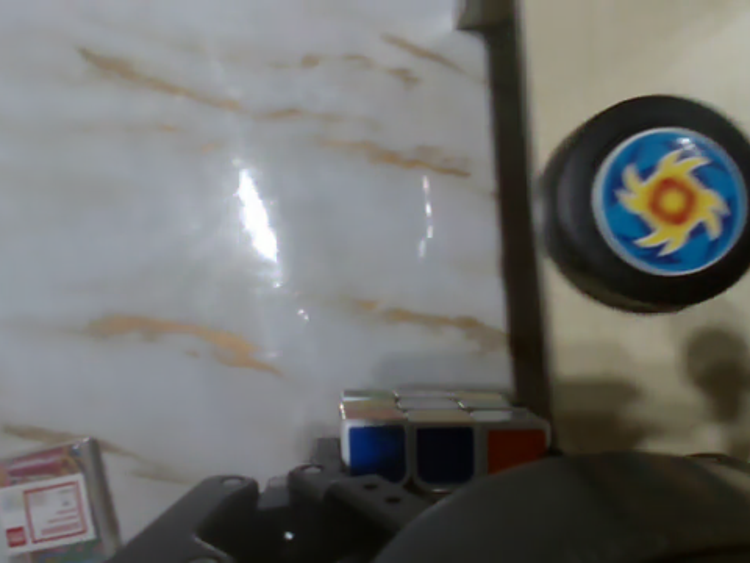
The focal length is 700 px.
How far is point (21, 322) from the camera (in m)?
0.40
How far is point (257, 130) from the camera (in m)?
0.40
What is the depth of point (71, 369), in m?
0.40
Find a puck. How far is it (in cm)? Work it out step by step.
Position in the image: (653, 179)
Endpoints: (655, 96), (655, 311)
Size in the image = 311 - 96 = 215 px
Actual size ≈ 7.4 cm
Distance = focal length × actual size / size in the image = 700 × 7.4 / 215 = 24.1 cm
